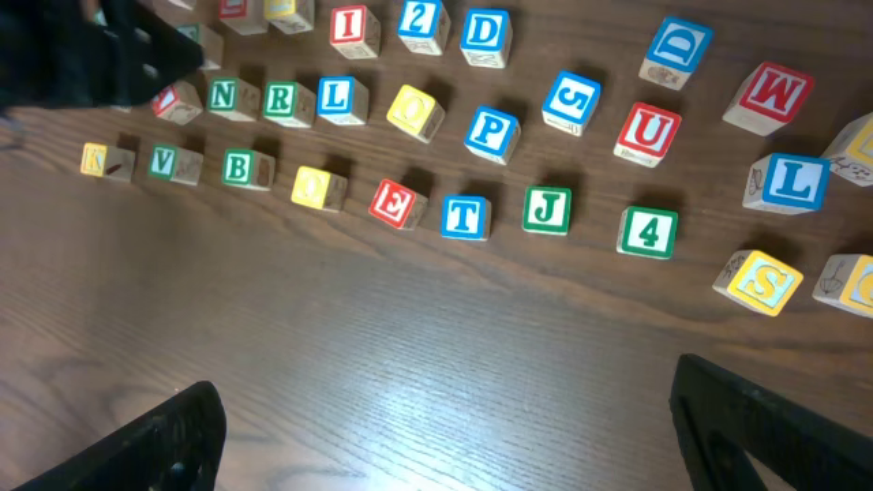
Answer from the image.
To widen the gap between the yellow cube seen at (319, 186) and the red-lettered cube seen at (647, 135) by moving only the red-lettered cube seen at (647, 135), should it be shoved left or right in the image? right
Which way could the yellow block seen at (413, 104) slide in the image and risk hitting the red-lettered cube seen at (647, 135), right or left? right
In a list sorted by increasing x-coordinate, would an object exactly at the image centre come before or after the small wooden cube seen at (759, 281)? before
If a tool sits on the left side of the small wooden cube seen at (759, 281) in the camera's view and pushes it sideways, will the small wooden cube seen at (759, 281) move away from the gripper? yes
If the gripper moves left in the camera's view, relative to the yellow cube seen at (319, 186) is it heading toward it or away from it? toward it
